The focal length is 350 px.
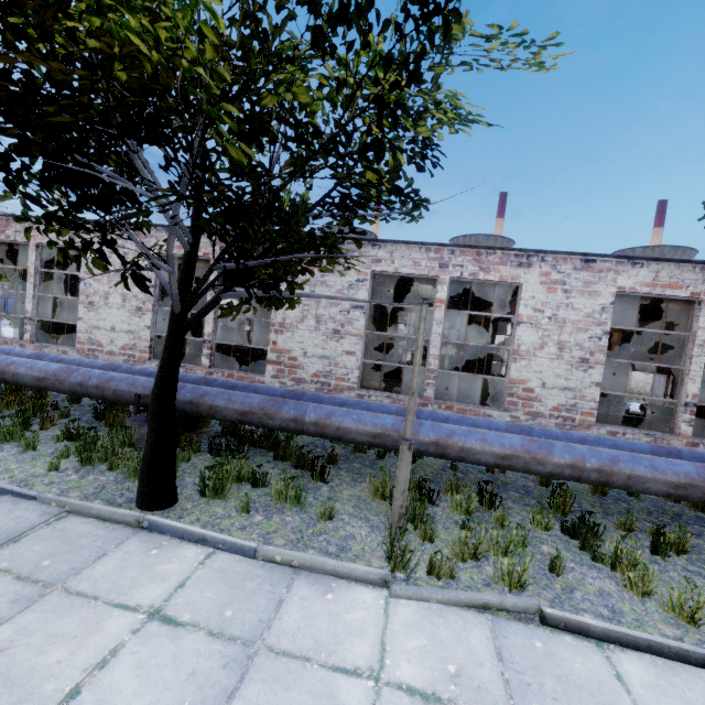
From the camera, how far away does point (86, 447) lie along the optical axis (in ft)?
20.3

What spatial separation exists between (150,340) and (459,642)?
10442 mm

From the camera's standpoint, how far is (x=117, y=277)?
413 inches

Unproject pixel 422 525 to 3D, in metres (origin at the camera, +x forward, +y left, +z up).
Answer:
(4.73, -0.94, -2.33)

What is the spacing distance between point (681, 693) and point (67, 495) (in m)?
6.92

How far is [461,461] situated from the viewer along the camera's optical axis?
18.7 ft

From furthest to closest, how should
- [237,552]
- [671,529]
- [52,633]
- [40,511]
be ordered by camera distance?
1. [671,529]
2. [40,511]
3. [237,552]
4. [52,633]

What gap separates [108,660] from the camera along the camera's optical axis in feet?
8.67

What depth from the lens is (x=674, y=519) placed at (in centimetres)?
627

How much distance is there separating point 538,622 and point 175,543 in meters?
3.95

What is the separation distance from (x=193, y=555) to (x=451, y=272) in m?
7.69

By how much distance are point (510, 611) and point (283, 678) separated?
2.32 meters

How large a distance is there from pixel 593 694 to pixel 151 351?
37.3ft

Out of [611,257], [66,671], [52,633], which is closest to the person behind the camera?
[66,671]

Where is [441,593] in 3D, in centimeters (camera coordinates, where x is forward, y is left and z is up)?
(357, -90, -244)

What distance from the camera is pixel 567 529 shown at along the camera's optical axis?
16.9ft

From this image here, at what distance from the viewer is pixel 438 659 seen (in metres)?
2.97

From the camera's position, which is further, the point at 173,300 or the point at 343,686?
the point at 173,300

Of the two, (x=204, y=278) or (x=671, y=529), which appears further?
(x=671, y=529)

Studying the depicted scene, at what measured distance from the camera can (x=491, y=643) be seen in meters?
3.19

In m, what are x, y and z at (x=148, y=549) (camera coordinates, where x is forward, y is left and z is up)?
(3.91, 2.27, -2.18)

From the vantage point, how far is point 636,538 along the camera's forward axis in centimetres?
543
